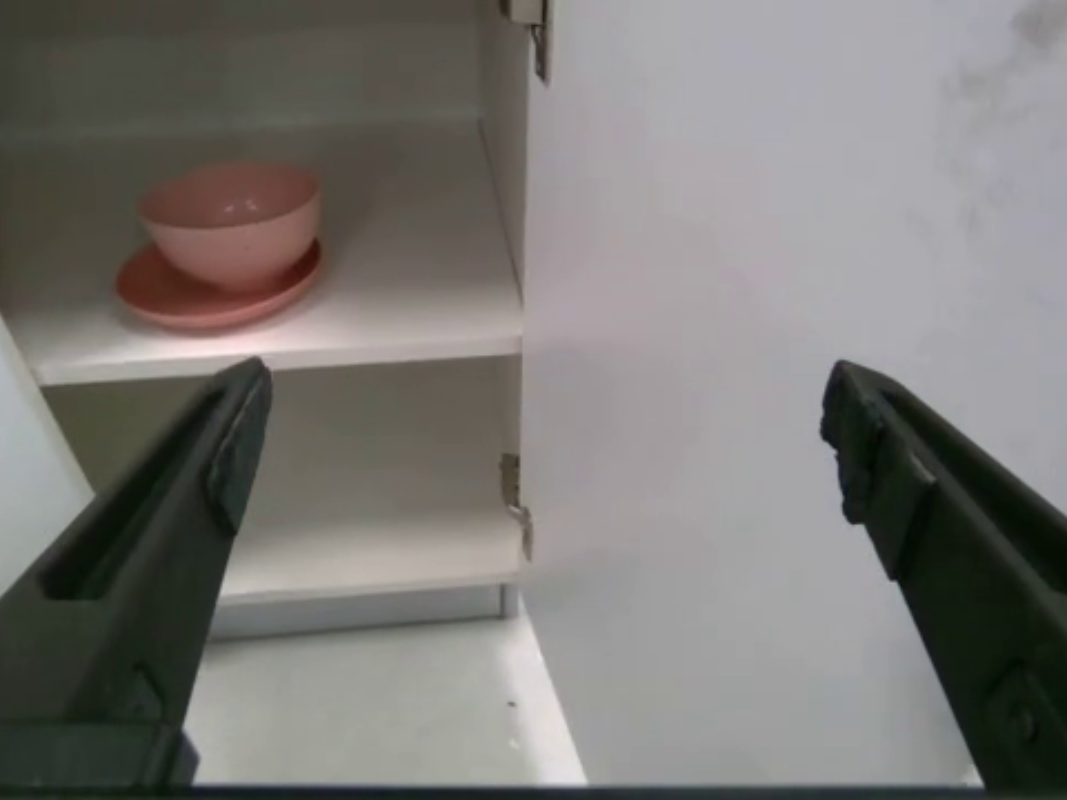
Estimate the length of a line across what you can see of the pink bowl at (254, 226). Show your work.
Real span ≈ 11.9 cm
Opposite edges: (147, 226), (316, 226)
Span in pixels = 316 - 147 = 169 px
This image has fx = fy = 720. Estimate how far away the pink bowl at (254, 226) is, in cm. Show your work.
Distance from the camera = focal length × real span / span in pixels = 720 × 11.9 / 169 = 50.7 cm
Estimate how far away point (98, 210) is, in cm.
67.6
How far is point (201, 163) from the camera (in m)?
0.735
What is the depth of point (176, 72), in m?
0.790
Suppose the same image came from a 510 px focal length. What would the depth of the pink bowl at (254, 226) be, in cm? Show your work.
Distance from the camera = focal length × real span / span in pixels = 510 × 11.9 / 169 = 35.9 cm
